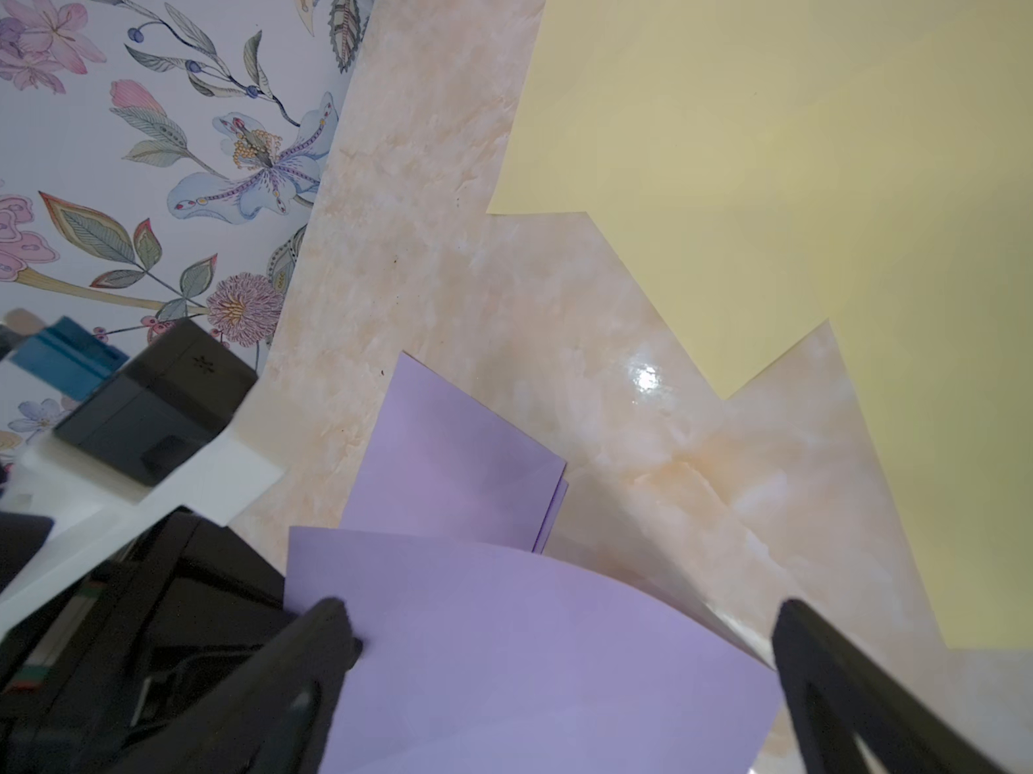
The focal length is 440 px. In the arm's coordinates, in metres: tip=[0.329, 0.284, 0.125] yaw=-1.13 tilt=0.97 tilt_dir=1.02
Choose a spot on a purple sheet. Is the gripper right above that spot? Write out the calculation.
Purple sheet: pixel (530, 676)
Spot straight below the gripper: (736, 584)
Offset right in the picture ≈ -0.078 m
Offset up in the picture ≈ -0.037 m
Picture right, in the arm's axes = (cos(yaw), sin(yaw)) = (cos(-1.13), sin(-1.13)) = (0.427, -0.904)
Picture up, in the arm's axes = (-sin(yaw), cos(yaw)) = (0.904, 0.427)
Move = offset right × picture right + offset up × picture up = -0.078 × (0.427, -0.904) + (-0.037) × (0.904, 0.427) = (-0.067, 0.055) m
Goal = tip + move = (0.329, 0.284) + (-0.067, 0.055) = (0.262, 0.339) m
Distance to move = √((-0.067)² + 0.055²) = 0.087 m
Lined up (within 0.02 m)? 0.087 ≥ 0.02, so no
